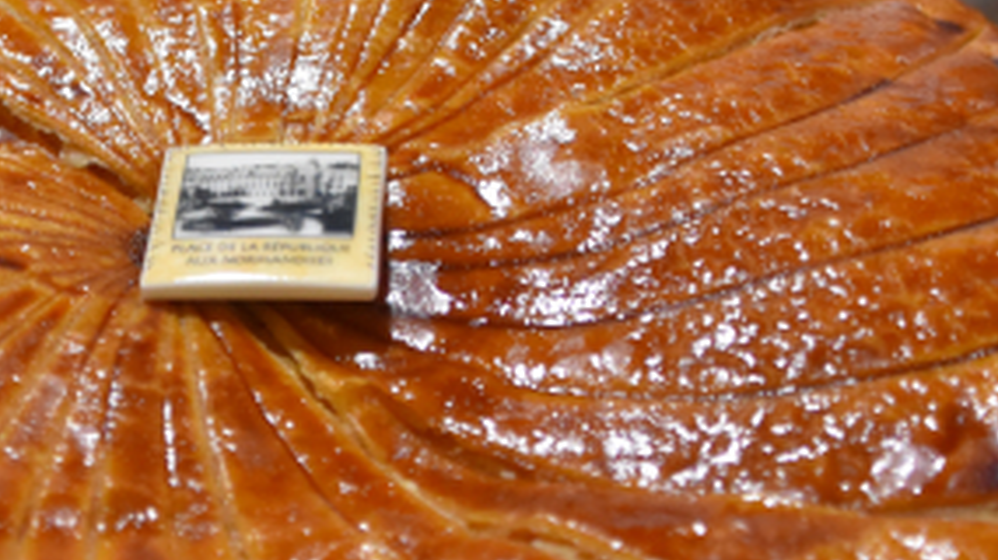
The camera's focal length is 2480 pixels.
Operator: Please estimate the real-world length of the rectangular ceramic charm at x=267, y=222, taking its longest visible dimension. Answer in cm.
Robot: 2.9 cm.
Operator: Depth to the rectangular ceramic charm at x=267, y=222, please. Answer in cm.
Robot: 30.5 cm.
